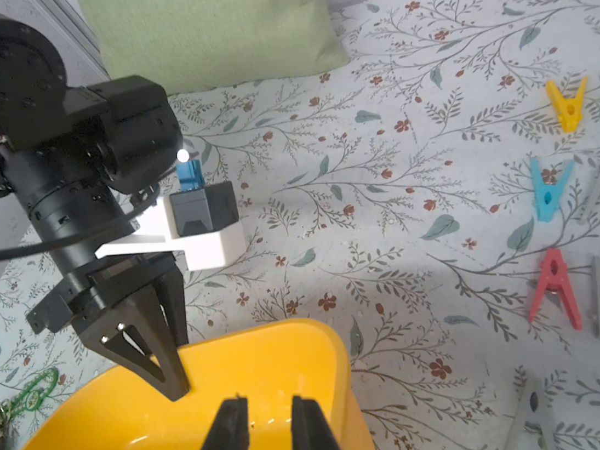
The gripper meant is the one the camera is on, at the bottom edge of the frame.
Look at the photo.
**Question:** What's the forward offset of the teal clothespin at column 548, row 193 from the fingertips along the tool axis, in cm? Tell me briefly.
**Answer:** 21.7cm in the pointing direction.

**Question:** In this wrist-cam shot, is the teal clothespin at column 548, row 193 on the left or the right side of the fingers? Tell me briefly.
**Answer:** Confirmed: right.

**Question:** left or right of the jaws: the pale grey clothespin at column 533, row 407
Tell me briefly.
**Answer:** I'm going with right.

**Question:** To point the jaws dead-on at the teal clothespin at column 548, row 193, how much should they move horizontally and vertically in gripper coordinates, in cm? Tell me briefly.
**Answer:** Move the gripper 22.8cm to the right and 3.4cm down.

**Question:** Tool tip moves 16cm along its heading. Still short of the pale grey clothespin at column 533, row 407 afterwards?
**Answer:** No.

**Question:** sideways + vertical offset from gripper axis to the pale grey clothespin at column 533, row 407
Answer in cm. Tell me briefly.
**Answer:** It's 17.6cm to the right and 13.1cm down.

